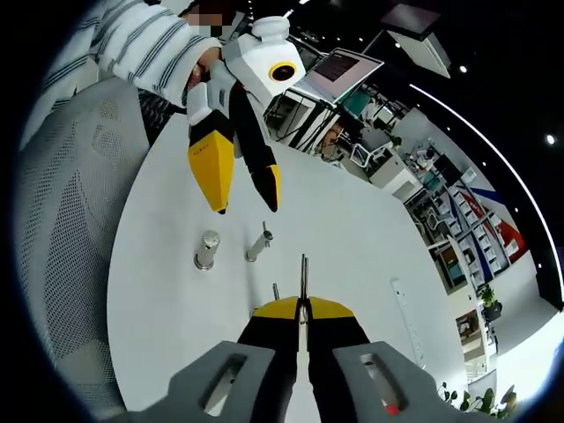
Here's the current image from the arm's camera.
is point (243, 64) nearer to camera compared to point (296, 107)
yes
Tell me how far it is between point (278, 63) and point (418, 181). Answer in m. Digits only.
3.868
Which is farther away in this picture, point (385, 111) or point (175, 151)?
point (385, 111)
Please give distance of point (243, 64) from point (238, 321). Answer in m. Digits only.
0.270
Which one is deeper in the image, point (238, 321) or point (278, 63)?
point (238, 321)
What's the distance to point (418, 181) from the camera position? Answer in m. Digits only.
3.056
